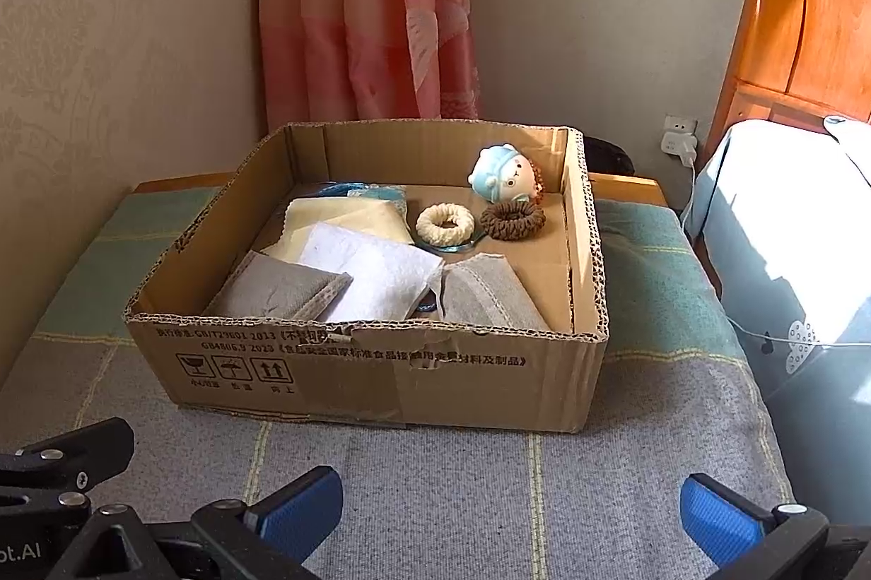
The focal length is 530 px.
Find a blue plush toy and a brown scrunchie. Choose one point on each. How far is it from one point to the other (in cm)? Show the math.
Blue plush toy: pixel (507, 174), depth ≈ 38.5 cm
Brown scrunchie: pixel (514, 220), depth ≈ 37.7 cm
Gap across the image ≈ 3.9 cm
Depth gap = 38.5 - 37.7 = 0.8 cm
Straight-line distance = √(gap across the image² + depth gap²) = √(3.9² + 0.8²) = 4.0 cm
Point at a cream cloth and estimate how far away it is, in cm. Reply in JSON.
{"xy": [344, 218], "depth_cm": 34.0}
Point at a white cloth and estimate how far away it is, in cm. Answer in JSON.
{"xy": [372, 268], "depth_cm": 31.3}
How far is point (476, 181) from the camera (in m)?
0.40
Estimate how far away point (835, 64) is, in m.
0.87
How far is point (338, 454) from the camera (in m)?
0.27
